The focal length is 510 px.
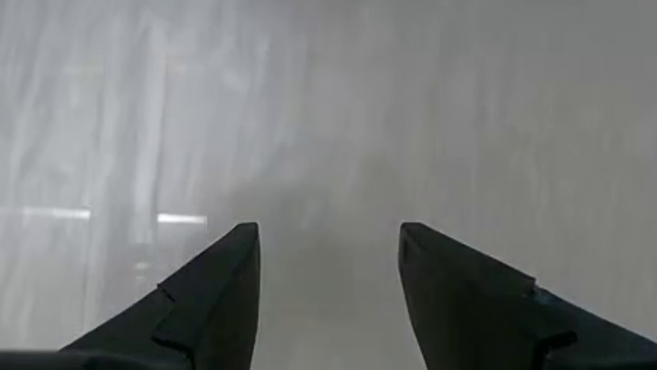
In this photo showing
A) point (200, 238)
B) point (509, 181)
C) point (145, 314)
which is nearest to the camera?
point (145, 314)

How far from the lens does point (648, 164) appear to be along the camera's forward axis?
206 mm

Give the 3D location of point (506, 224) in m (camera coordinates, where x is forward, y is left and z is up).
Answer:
(0.195, -0.066, -0.015)

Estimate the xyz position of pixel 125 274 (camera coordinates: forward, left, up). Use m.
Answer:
(0.171, 0.071, -0.031)

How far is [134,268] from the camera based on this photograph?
0.172m

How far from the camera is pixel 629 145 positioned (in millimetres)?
206

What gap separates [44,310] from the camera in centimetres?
16.6

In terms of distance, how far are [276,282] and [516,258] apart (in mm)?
89

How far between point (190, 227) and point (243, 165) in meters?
0.029

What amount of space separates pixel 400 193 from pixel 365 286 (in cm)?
3.6

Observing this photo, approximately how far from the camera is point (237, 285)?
8.0 centimetres

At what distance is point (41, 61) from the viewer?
17.2 cm

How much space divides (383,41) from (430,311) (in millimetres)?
127

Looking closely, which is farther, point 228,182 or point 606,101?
point 606,101

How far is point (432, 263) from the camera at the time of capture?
0.090 metres

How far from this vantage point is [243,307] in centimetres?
8.5

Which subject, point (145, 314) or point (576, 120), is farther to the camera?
point (576, 120)

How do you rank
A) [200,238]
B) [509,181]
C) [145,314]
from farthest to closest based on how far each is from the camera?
1. [509,181]
2. [200,238]
3. [145,314]

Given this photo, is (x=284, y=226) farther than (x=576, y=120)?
No

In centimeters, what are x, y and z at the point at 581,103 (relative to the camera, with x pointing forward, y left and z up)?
(20.4, -9.8, 3.2)

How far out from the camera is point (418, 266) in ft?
0.323

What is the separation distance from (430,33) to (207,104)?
89 mm

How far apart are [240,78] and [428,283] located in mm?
118
